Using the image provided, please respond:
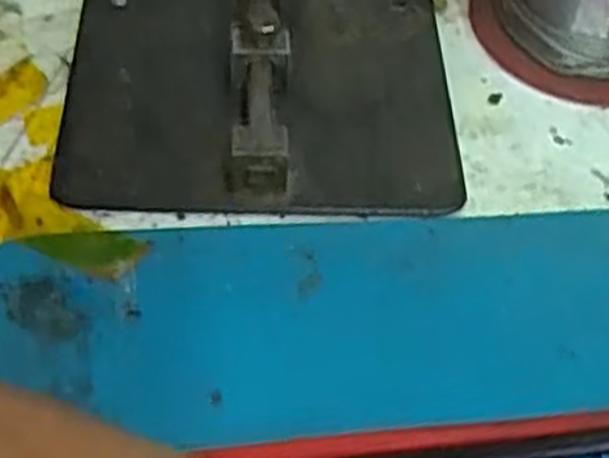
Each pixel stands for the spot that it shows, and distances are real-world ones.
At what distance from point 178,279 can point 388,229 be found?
40 millimetres

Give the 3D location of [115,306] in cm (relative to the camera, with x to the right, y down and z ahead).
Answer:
(-3.2, 1.3, 16.2)

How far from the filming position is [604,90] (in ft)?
0.67

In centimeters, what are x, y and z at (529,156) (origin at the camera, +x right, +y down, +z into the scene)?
(4.5, -1.5, 19.3)

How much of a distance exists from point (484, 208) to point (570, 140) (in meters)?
0.03

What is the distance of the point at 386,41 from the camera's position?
0.20 m

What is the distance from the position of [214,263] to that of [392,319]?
3.3 cm

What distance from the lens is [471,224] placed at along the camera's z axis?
181mm

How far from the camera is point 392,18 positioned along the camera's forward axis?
0.676ft

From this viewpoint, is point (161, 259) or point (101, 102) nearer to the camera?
point (161, 259)

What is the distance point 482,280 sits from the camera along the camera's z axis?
6.86 inches

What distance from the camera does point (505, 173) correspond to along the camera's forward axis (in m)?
0.19

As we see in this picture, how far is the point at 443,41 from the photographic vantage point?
20.9 centimetres

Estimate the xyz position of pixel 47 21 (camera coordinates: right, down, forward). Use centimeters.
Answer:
(-5.7, -4.6, 20.6)

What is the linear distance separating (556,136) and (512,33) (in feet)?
0.10

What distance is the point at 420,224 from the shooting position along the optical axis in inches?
7.02

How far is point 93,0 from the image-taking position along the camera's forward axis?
0.691 feet

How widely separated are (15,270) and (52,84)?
0.157 feet

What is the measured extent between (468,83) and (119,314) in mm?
90

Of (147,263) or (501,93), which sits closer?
(147,263)
